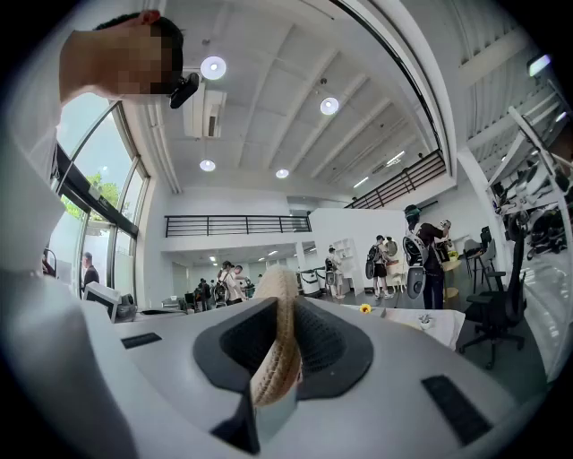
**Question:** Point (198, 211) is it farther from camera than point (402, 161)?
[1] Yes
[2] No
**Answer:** 2

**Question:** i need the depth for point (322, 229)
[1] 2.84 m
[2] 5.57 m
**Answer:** 2

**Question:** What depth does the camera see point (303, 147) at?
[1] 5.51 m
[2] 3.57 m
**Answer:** 1

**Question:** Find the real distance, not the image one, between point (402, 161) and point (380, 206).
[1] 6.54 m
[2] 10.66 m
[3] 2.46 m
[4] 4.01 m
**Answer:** 4

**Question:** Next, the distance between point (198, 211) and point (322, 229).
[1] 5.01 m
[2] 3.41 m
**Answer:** 1

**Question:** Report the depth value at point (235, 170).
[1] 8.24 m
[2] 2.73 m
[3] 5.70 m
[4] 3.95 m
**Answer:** 3

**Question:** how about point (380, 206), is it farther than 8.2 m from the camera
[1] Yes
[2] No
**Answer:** 2

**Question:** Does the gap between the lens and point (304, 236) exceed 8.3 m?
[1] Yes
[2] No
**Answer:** 2

